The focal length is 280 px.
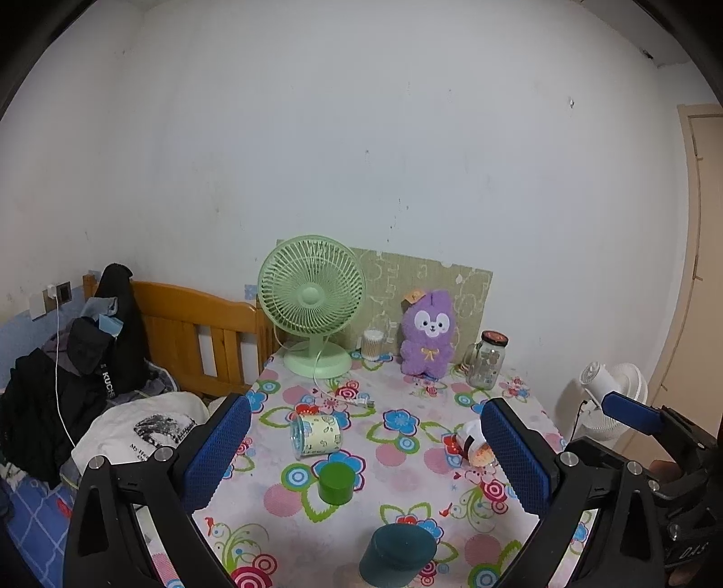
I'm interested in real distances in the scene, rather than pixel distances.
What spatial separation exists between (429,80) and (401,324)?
692mm

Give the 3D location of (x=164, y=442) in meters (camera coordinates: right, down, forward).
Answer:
(-0.421, 0.266, 0.429)

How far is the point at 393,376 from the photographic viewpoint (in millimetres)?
690

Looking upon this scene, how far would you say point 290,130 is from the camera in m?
0.603

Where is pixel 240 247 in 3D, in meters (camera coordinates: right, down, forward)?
(-0.349, -0.192, 0.715)

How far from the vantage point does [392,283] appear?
73.8cm

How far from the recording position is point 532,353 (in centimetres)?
78.6

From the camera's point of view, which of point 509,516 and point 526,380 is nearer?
point 509,516

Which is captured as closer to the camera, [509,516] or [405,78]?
[509,516]

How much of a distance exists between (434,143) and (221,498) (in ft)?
2.823

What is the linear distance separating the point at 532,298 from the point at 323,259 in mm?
622

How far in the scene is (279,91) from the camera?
55.8cm

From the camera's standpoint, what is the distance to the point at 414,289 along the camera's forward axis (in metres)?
0.740

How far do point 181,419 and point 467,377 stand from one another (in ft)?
2.475

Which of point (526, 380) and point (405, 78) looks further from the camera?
point (526, 380)

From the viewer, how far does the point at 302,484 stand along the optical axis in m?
0.356

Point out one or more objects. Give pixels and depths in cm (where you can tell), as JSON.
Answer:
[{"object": "dark teal cup", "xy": [397, 554], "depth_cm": 18.1}, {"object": "white fan", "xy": [633, 382]}, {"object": "flowered tablecloth", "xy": [406, 511], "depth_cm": 32.6}, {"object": "white cup", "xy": [474, 446], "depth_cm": 40.3}, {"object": "pale patterned cup", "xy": [317, 435], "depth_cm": 39.2}, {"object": "green fan", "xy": [311, 308], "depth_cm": 53.5}]

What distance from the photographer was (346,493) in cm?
32.5
